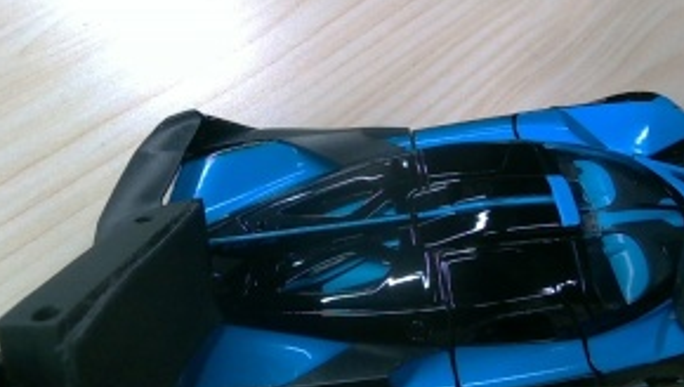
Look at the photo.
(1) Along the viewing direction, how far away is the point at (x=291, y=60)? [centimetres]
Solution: 17.3 cm.
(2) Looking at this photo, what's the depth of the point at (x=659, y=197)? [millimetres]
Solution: 96 mm.
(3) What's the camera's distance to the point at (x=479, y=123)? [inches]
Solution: 4.7 in.
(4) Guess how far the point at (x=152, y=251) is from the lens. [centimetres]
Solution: 7.3 cm.
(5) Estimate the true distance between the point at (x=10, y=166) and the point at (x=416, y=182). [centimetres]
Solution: 12.7 cm.
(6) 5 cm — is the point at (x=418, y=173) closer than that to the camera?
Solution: No.
